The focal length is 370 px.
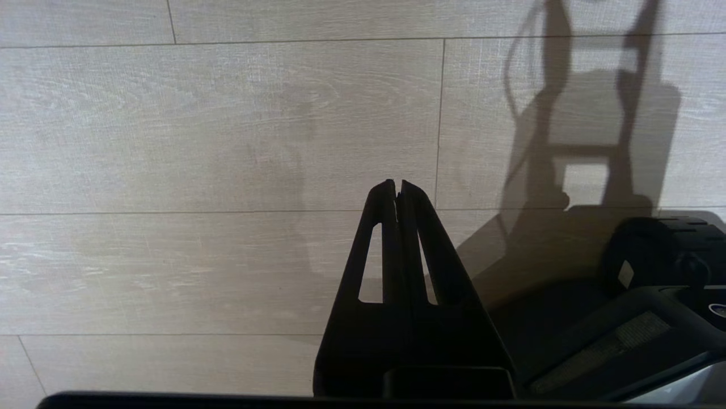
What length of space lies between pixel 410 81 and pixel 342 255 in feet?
0.767

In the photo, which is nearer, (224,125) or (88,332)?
(224,125)

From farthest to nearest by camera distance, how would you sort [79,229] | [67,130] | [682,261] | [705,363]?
[79,229]
[67,130]
[682,261]
[705,363]

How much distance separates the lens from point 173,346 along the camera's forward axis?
1.841ft

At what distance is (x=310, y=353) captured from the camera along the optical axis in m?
0.557

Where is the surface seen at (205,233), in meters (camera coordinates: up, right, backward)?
(-0.034, -0.210, -0.484)

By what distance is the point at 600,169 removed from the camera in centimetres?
44.0

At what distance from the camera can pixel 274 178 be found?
45.2 centimetres

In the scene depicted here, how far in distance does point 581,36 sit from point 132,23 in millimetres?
473

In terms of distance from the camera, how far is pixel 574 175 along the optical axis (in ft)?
1.455

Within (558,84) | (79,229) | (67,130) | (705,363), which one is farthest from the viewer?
(79,229)

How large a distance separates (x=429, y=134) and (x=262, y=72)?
0.650ft

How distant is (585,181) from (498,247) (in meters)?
0.130

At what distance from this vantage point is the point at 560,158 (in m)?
0.436

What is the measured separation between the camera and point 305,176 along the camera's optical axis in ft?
1.477

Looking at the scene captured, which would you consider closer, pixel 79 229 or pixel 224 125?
pixel 224 125

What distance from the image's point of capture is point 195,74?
40.7 centimetres

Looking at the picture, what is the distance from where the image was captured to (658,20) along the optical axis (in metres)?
0.377

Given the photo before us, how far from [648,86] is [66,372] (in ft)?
2.981

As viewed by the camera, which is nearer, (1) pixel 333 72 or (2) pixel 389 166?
(1) pixel 333 72

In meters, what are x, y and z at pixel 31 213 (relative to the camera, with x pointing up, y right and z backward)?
(-0.009, -0.440, -0.481)

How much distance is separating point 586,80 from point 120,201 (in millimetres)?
575

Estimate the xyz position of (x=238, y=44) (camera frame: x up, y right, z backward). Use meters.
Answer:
(0.175, -0.135, -0.394)
